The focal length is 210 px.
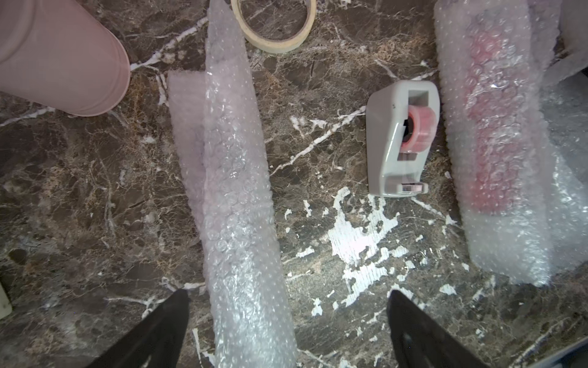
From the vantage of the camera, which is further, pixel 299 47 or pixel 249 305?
pixel 299 47

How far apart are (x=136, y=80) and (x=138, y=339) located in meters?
0.24

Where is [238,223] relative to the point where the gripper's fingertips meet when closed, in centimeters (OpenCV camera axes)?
(-4.5, -1.6, 9.5)

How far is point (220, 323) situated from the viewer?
18.4 centimetres

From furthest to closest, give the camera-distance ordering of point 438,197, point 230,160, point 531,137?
point 438,197, point 531,137, point 230,160

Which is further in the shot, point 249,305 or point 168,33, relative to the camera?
point 168,33

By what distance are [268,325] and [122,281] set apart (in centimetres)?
16.8

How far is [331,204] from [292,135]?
0.09m

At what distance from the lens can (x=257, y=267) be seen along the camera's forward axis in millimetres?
201

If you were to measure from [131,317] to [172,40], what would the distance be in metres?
0.29

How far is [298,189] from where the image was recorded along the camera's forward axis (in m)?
0.25

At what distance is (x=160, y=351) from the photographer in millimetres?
75

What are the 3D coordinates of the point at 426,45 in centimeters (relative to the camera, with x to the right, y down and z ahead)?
(17.5, -16.2, 25.8)

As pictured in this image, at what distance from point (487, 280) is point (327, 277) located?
9.18 inches

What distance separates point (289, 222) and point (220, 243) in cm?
9.0

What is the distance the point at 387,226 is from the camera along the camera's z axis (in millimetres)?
264

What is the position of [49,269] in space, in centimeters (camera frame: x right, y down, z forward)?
(-25.3, 8.6, 21.9)

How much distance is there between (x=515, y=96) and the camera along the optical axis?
20.9 cm

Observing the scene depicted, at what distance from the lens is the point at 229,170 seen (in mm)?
182

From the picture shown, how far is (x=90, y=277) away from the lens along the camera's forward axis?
22.4 cm

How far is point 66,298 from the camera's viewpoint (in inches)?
8.74

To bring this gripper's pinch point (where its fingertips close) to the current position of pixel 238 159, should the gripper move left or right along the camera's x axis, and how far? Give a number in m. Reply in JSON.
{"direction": "left", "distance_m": 0.044}

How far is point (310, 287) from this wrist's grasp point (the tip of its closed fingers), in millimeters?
177

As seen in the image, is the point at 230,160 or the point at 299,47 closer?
the point at 230,160

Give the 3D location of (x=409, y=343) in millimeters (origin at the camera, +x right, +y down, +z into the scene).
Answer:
(49, 60, 82)

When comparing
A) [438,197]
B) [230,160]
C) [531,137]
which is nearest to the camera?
[230,160]

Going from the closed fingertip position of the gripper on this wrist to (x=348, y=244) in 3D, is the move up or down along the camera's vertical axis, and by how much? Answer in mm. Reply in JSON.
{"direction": "down", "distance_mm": 21}
